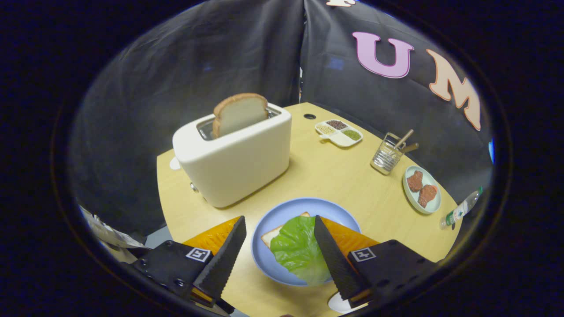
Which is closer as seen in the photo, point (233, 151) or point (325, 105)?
point (233, 151)

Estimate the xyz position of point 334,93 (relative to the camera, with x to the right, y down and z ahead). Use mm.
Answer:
(264, -439, 666)

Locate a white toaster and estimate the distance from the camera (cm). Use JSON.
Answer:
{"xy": [238, 163], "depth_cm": 21.6}

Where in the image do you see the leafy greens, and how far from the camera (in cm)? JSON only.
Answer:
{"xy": [297, 248], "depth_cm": 17.8}

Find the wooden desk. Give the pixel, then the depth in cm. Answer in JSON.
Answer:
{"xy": [335, 176], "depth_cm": 36.5}

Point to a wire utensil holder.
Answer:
(387, 156)

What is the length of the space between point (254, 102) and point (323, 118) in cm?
48.1

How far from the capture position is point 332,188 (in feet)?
1.100

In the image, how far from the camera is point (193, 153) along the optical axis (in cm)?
16.0

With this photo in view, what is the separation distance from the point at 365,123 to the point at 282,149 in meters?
0.601

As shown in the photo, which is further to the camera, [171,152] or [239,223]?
[171,152]

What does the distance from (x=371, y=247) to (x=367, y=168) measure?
0.380 m

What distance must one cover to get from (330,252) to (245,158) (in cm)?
18.5

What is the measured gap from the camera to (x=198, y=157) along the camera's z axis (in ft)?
0.531

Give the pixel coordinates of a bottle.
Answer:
(460, 209)

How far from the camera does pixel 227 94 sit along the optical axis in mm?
564

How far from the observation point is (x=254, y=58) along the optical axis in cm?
50.1

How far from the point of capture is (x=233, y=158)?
0.202m

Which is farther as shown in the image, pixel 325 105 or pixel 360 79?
pixel 325 105

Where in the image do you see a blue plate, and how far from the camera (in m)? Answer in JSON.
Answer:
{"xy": [282, 211], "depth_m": 0.263}

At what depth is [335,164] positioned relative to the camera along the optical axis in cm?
39.8

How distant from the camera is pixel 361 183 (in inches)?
13.77

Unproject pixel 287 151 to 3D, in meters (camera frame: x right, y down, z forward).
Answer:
(0.003, -0.030, 0.298)
